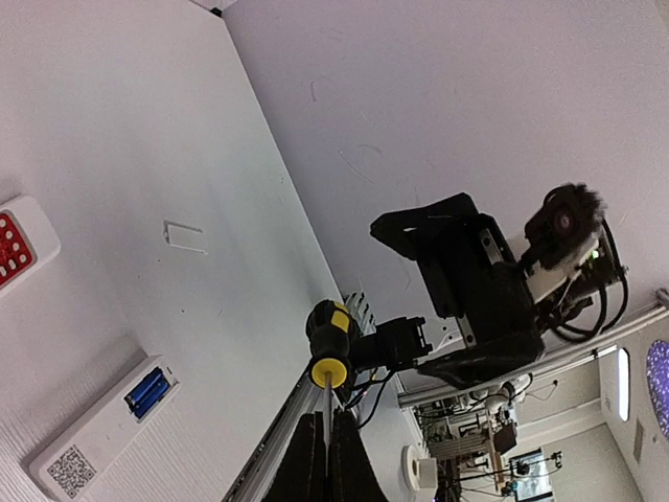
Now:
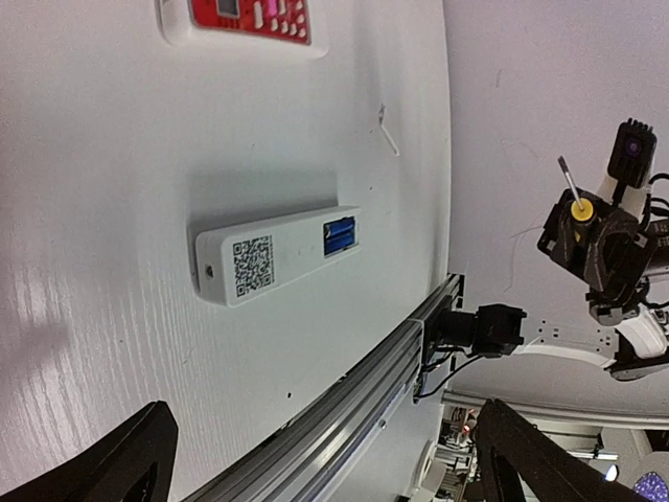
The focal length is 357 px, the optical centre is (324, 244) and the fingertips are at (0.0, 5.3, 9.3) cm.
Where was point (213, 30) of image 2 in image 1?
out of view
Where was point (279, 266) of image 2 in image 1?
[95, 459]
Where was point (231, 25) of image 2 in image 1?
out of view
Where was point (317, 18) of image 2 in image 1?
[35, 226]
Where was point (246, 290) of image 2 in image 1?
[76, 491]
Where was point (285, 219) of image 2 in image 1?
[81, 421]
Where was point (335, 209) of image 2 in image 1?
[133, 375]
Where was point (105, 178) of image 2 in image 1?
out of view
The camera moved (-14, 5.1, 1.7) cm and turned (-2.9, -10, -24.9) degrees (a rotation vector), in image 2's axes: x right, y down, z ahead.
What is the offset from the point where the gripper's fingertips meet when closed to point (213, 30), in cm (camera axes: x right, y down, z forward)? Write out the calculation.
Match in image 1: out of view, so can't triangulate
Depth by eye ≈ 13.7 cm
Right of the camera ≈ -5.1 cm
Down from the camera ≈ -9.7 cm
Offset = (right, down, depth) − fingertips = (-5.1, -9.7, 13.7) − (0.0, 5.3, 9.3) = (-5.1, -15.0, 4.4) cm
Would closing now pinch that exact spot? no
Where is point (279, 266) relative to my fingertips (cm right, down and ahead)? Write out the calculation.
Match in image 1: (95, 459)
Lens distortion: too large to triangulate
Depth by eye ≈ 18.9 cm
Right of the camera = (x − centre x) × depth ÷ focal length = (279 − 324) × 18.9 ÷ 357 = -2.4 cm
Down from the camera = (y − centre y) × depth ÷ focal length = (266 − 244) × 18.9 ÷ 357 = 1.2 cm
Offset = (right, down, depth) − fingertips = (-2.4, 1.2, 18.9) − (0.0, 5.3, 9.3) = (-2.4, -4.1, 9.6) cm
Would closing now pinch that exact spot? no
